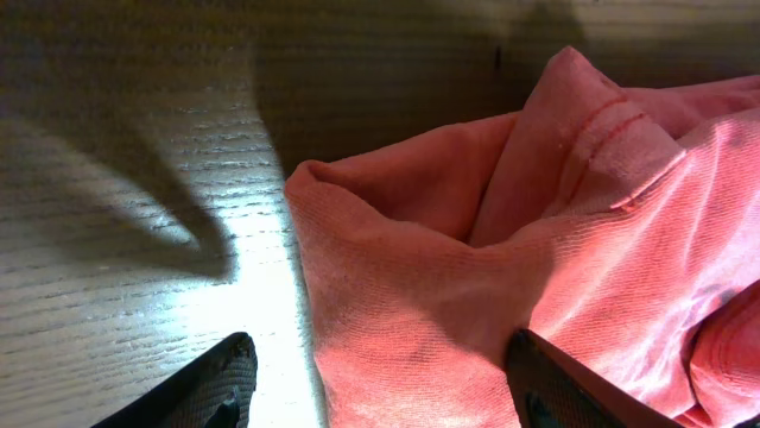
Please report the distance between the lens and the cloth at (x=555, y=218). 3.5 inches
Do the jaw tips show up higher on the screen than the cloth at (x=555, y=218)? no
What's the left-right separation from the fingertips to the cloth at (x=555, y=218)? 1.6 inches to the right
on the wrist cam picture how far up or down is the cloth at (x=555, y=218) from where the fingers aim 1.3 inches up
